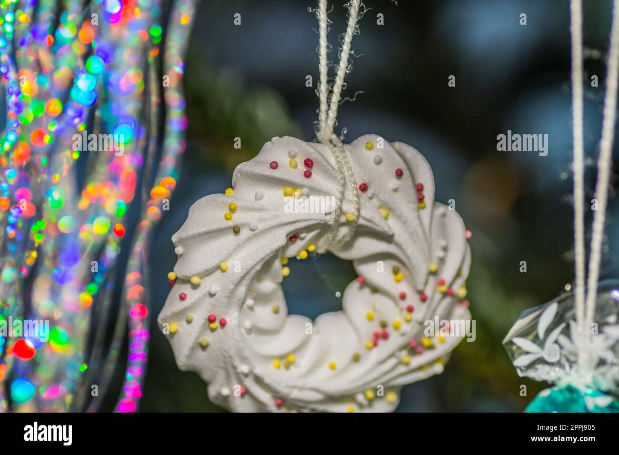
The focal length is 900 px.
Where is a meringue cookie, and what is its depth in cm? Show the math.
Location: (294, 226)
Opposite edges: (170, 343), (460, 219)
Apparent size = √((460 − 170)² + (343 − 219)²) = 315 px
Real size ≈ 6.9 cm
Depth = focal length × real size ÷ apparent size = 900 × 6.9 ÷ 315 = 19.7 cm
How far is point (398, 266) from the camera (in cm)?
20.2
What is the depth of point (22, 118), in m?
0.211
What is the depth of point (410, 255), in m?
0.197
